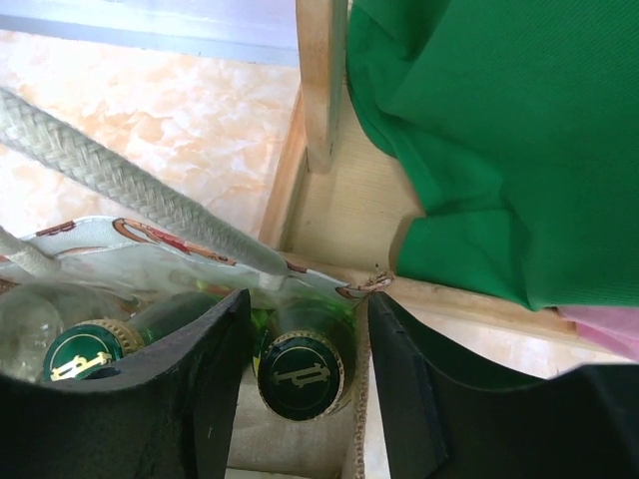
Relative to my fingertips, how far to the side is the green bottle seen at (94, 343)?
=> Looks like 6.7 cm left.
From the fingertips, how far forward (along the gripper axis) is the canvas bag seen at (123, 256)?
=> Something like 4.7 cm.
Need the left-right offset of the canvas bag wrt the fingertips.
=> 10.0 cm left, approximately.
